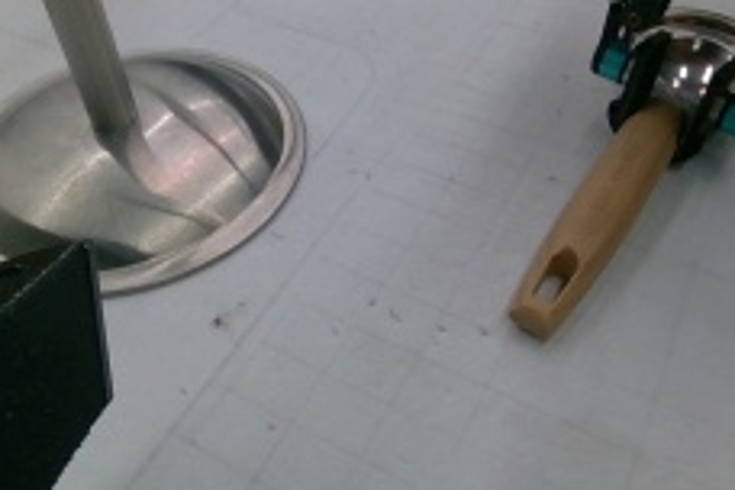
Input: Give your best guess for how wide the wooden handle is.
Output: 22 mm
